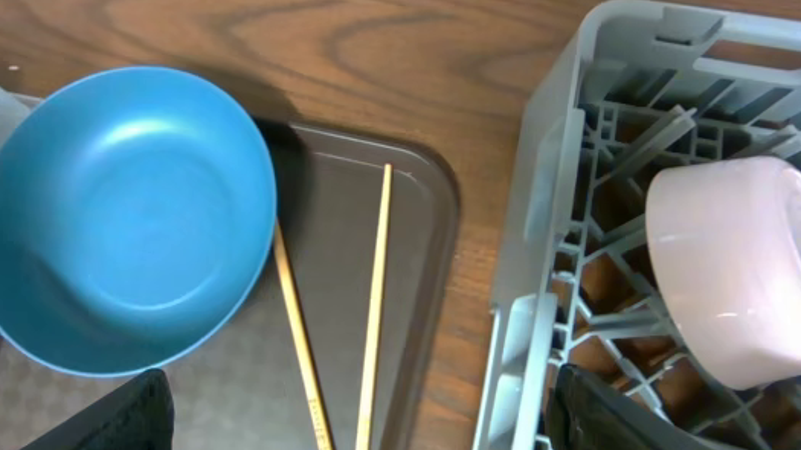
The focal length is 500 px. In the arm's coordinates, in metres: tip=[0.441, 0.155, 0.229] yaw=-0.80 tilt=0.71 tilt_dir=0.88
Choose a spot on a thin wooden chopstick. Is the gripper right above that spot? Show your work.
Thin wooden chopstick: at (368, 382)
Where the gripper would land: (387, 382)
Offset right in the image ≈ -0.012 m
Offset up in the image ≈ 0.001 m
Image right, in the arm's axes = (cos(yaw), sin(yaw)) = (cos(-0.80), sin(-0.80)) = (0.697, -0.717)
Image up, in the arm's axes = (-sin(yaw), cos(yaw)) = (0.717, 0.697)
Move = offset right × image right + offset up × image up = -0.012 × (0.697, -0.717) + 0.001 × (0.717, 0.697) = (-0.008, 0.009) m
Goal = tip + move = (0.441, 0.155) + (-0.008, 0.009) = (0.433, 0.164) m
Distance to move = √((-0.008)² + 0.009²) = 0.012 m
Lined up (within 0.02 m)? 0.012 < 0.02, so yes
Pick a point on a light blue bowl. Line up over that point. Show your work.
Light blue bowl: at (124, 223)
Where the gripper would land: (387, 382)
Offset right in the image ≈ -0.189 m
Offset up in the image ≈ 0.108 m
Image right, in the arm's axes = (cos(yaw), sin(yaw)) = (cos(-0.80), sin(-0.80)) = (0.697, -0.717)
Image up, in the arm's axes = (-sin(yaw), cos(yaw)) = (0.717, 0.697)
Move = offset right × image right + offset up × image up = -0.189 × (0.697, -0.717) + 0.108 × (0.717, 0.697) = (-0.054, 0.211) m
Goal = tip + move = (0.441, 0.155) + (-0.054, 0.211) = (0.387, 0.366) m
Distance to move = √((-0.054)² + 0.211²) = 0.218 m
Lined up before the move (within 0.02 m)? 0.218 ≥ 0.02, so no
